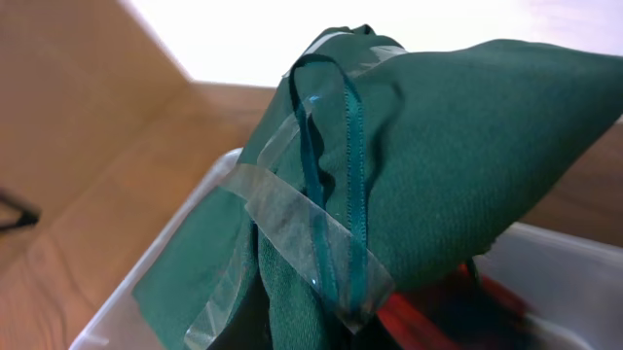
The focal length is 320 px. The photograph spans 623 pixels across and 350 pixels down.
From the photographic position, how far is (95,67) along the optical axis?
0.744 m

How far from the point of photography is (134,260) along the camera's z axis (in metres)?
0.548

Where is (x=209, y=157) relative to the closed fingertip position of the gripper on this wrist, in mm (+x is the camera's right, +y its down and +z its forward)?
(-203, -69, 553)

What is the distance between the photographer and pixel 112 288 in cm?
52.8

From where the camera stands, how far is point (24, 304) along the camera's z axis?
1.988 ft

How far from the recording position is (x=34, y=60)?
2.175 ft

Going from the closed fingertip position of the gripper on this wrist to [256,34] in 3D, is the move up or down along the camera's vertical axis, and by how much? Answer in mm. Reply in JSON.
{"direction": "up", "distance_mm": 296}

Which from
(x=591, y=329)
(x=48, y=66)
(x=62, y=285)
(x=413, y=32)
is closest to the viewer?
(x=591, y=329)

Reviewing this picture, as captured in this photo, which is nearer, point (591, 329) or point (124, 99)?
point (591, 329)

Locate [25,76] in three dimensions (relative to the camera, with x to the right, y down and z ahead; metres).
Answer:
(-0.596, -0.206, 0.660)

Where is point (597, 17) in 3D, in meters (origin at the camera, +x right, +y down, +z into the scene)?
(0.256, -0.138, 0.278)

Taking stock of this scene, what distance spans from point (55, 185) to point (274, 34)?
0.647 m

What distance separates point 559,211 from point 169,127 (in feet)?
2.633

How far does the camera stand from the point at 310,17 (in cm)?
47.4

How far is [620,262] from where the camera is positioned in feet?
0.804

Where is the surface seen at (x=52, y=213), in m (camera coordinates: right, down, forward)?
(-0.627, 0.097, 0.764)

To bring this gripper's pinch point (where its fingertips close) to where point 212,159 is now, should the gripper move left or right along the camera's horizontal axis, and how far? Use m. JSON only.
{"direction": "left", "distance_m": 0.194}

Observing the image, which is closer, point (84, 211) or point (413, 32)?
point (413, 32)

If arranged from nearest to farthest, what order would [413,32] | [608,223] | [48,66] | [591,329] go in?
[591,329] → [608,223] → [413,32] → [48,66]

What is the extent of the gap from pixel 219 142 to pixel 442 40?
462 millimetres

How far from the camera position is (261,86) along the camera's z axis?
0.738 m

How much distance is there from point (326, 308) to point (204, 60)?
843 millimetres

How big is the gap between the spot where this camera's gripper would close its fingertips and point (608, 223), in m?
0.344

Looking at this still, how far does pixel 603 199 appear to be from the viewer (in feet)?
1.005

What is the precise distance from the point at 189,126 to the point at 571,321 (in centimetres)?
75.8

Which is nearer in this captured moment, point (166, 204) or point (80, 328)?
point (80, 328)

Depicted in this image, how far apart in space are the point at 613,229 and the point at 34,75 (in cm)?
98.4
